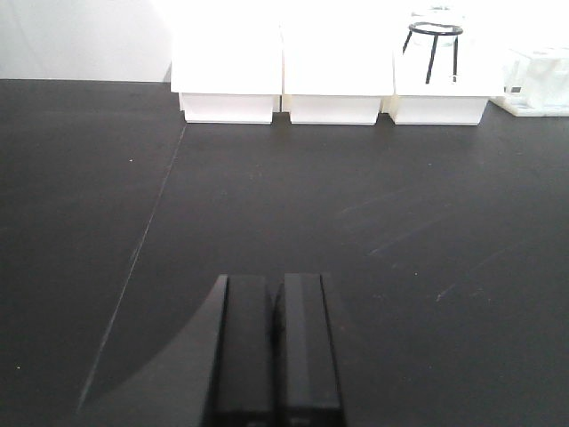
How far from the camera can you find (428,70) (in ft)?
2.189

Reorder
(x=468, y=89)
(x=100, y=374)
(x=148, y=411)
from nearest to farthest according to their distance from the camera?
1. (x=148, y=411)
2. (x=100, y=374)
3. (x=468, y=89)

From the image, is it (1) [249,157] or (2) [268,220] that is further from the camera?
(1) [249,157]

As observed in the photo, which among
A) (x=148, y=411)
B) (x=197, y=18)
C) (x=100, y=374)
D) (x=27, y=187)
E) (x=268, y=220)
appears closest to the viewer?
(x=148, y=411)

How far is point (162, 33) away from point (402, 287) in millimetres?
623

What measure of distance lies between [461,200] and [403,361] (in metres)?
0.230

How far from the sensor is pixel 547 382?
28.4cm

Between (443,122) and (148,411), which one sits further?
(443,122)

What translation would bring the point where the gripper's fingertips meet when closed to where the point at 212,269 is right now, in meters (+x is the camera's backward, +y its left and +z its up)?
(-0.251, 0.053, -0.033)

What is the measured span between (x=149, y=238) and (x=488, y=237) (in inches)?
12.36

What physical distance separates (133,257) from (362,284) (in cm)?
19.6

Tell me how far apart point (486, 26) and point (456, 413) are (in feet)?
2.170

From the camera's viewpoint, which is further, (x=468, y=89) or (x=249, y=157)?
(x=468, y=89)

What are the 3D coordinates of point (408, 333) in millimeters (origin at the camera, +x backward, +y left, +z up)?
(-319, -96, -99)

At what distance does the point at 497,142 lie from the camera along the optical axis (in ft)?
1.950

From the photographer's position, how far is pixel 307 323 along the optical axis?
0.091 m

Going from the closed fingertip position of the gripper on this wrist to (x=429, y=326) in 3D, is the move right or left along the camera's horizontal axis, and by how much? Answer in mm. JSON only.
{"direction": "right", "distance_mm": 113}

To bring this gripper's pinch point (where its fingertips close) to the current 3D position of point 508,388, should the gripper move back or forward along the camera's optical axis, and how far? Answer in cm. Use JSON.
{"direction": "forward", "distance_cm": 16.1}

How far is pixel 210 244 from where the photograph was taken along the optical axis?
402 mm

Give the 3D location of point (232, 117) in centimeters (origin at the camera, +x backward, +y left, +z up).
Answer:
(-65.4, 6.3, 11.6)

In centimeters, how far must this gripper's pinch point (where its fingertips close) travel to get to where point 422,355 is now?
22.2

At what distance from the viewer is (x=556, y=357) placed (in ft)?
0.989

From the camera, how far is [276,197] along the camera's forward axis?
0.476m

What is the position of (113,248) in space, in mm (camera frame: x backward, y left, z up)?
(-393, 143, -47)

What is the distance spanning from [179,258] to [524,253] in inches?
11.98

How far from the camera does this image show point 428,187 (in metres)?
0.506

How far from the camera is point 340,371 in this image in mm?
77
